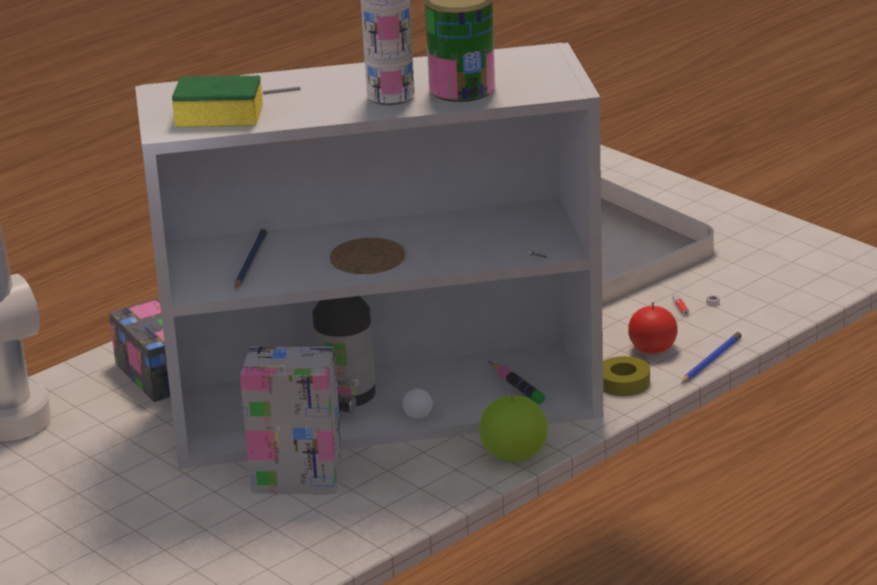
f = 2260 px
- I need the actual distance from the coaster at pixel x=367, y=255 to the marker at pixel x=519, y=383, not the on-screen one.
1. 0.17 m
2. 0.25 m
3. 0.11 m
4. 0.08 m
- 2
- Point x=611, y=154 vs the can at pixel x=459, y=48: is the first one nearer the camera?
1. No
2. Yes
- 1
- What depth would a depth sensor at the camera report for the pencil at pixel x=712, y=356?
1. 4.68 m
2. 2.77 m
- 2
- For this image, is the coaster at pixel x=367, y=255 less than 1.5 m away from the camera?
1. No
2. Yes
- 1
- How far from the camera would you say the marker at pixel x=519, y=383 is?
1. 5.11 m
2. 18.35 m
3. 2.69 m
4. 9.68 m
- 3
